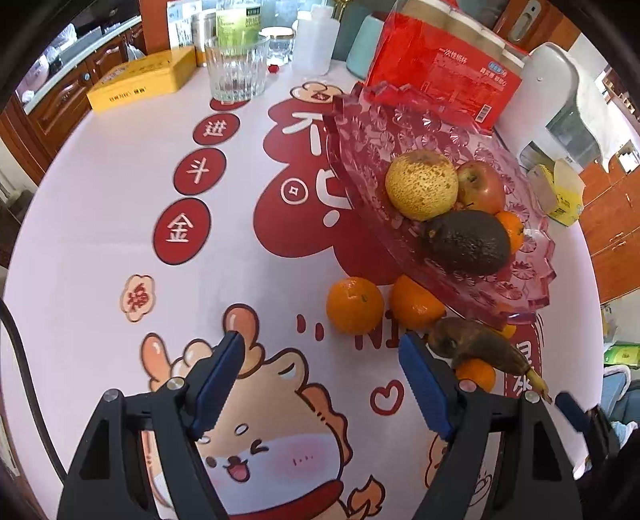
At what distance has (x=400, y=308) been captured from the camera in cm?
17.1

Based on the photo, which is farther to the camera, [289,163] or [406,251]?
[289,163]

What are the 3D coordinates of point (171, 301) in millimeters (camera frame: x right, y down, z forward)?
(-113, 23, 164)

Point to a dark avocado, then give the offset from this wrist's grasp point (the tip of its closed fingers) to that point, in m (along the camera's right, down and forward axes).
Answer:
(466, 240), offset (0.117, -0.059, 0.038)

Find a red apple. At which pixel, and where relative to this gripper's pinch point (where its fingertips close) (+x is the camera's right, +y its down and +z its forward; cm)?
[482,186], offset (16.5, -12.0, 6.6)

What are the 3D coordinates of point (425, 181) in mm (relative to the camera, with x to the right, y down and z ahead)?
(85, -72, 174)

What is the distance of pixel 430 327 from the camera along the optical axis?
0.557ft

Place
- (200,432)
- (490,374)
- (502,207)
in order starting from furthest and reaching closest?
(502,207)
(490,374)
(200,432)

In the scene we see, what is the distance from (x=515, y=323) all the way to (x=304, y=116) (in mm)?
304

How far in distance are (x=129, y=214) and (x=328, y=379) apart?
0.755 ft

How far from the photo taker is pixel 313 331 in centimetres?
17.7

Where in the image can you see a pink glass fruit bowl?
(360,132)

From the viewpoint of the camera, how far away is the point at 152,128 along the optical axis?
21.7 centimetres

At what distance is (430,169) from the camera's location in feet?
0.57

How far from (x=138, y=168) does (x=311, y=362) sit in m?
0.26

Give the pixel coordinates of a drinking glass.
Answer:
(237, 68)

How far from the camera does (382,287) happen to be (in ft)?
0.65

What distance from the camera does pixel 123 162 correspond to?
7.68 inches

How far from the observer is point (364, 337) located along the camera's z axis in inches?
7.18

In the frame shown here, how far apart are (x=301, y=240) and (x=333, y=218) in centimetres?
3.6

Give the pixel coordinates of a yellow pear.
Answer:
[421, 185]

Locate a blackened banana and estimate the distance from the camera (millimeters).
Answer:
[480, 344], 157 millimeters

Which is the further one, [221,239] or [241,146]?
[241,146]
